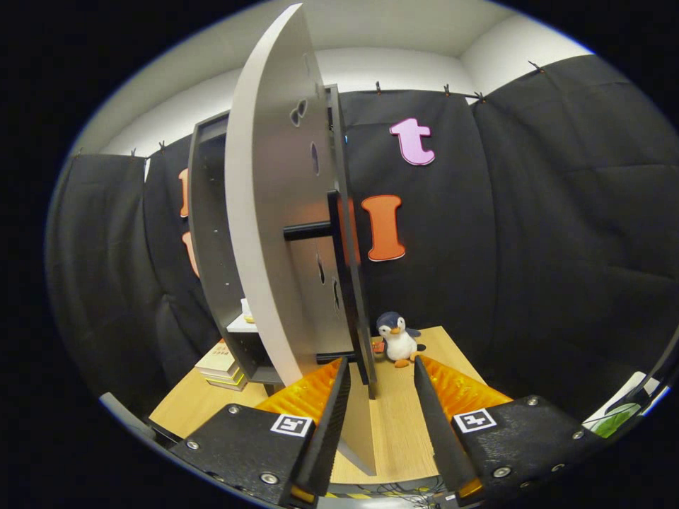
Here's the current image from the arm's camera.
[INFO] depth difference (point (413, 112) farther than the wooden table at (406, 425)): 0.47m
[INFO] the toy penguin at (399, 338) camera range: 0.68m
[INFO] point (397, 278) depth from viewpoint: 0.96m
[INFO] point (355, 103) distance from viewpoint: 0.86m
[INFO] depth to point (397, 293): 0.97m
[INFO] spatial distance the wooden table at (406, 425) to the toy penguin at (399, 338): 0.34m
